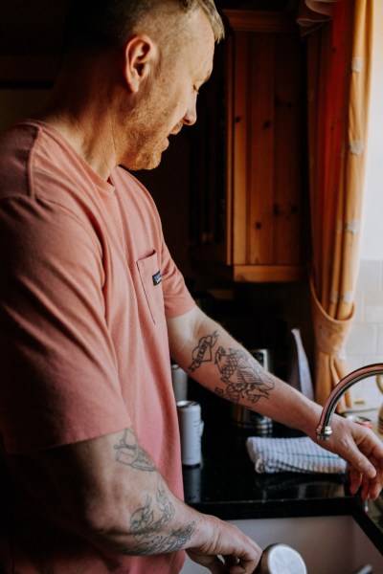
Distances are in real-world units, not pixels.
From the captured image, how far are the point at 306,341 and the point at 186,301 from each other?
0.97 meters

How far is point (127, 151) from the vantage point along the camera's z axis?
941mm

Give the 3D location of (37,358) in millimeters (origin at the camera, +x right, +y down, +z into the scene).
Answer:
(-179, 83, 655)

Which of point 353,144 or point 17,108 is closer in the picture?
point 353,144

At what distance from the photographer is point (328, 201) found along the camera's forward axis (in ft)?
5.70

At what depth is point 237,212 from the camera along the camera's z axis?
197 cm

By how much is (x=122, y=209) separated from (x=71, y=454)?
51 centimetres

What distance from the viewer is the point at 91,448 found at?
67 centimetres

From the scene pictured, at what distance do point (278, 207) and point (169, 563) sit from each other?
1.29 metres

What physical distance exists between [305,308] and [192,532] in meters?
1.42

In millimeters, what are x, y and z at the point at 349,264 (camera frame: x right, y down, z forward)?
(465, -66, 1662)

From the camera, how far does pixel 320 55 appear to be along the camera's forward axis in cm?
180

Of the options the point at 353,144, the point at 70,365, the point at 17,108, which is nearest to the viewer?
the point at 70,365

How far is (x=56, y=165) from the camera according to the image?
0.76 meters

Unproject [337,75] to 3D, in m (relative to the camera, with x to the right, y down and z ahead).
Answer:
(0.44, -0.64, 1.69)

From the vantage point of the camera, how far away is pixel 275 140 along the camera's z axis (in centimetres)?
196

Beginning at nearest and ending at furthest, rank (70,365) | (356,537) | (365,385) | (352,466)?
1. (70,365)
2. (352,466)
3. (356,537)
4. (365,385)

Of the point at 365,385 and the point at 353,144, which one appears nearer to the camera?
the point at 353,144

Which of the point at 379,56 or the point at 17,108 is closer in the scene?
the point at 379,56

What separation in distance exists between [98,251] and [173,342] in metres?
0.53

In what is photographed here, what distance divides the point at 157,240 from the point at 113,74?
404 millimetres

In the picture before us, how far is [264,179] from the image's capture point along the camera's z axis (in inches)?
77.0

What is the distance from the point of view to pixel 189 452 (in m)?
1.54
